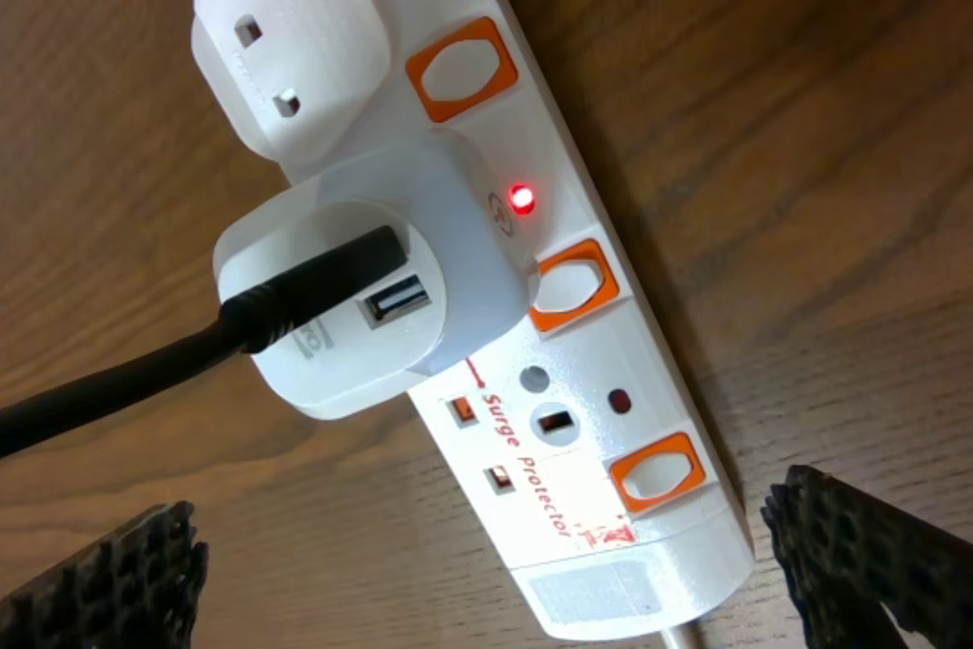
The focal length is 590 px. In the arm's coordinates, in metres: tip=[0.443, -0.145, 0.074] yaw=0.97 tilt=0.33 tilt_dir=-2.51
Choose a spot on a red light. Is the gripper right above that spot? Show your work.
Red light: at (519, 195)
Spot straight below the gripper: (533, 389)
Gap right in the image ≈ -0.005 m
Gap up in the image ≈ 0.048 m
Image right, in the arm's axes = (cos(yaw), sin(yaw)) = (cos(0.97), sin(0.97)) = (0.565, 0.825)
Image up, in the arm's axes = (-sin(yaw), cos(yaw)) = (-0.825, 0.565)
Move = gap right × image right + gap up × image up = -0.005 × (0.565, 0.825) + 0.048 × (-0.825, 0.565) = (-0.042, 0.023) m
Target = tip + move = (0.443, -0.145) + (-0.042, 0.023) = (0.401, -0.122) m
Length of the move = √((-0.042)² + 0.023²) = 0.048 m
Lined up (within 0.02 m)? 0.048 ≥ 0.02, so no
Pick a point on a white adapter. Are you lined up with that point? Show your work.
White adapter: at (332, 375)
Spot straight below the gripper: (533, 389)
Gap right in the image ≈ -0.037 m
Gap up in the image ≈ 0.012 m
Image right, in the arm's axes = (cos(yaw), sin(yaw)) = (cos(0.97), sin(0.97)) = (0.565, 0.825)
Image up, in the arm's axes = (-sin(yaw), cos(yaw)) = (-0.825, 0.565)
Move = gap right × image right + gap up × image up = -0.037 × (0.565, 0.825) + 0.012 × (-0.825, 0.565) = (-0.031, -0.024) m
Target = tip + move = (0.443, -0.145) + (-0.031, -0.024) = (0.412, -0.169) m
Length of the move = √((-0.031)² + (-0.024)²) = 0.039 m
Lined up (within 0.02 m)? 0.039 ≥ 0.02, so no
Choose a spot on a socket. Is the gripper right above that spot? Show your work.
Socket: at (611, 469)
Spot straight below the gripper: (533, 389)
Gap right in the image ≈ 0.021 m
Gap up in the image ≈ -0.020 m
Image right, in the arm's axes = (cos(yaw), sin(yaw)) = (cos(0.97), sin(0.97)) = (0.565, 0.825)
Image up, in the arm's axes = (-sin(yaw), cos(yaw)) = (-0.825, 0.565)
Move = gap right × image right + gap up × image up = 0.021 × (0.565, 0.825) + (-0.020) × (-0.825, 0.565) = (0.028, 0.006) m
Target = tip + move = (0.443, -0.145) + (0.028, 0.006) = (0.471, -0.139) m
Length of the move = √(0.028² + 0.006²) = 0.029 m
Lined up (within 0.02 m)? 0.029 ≥ 0.02, so no
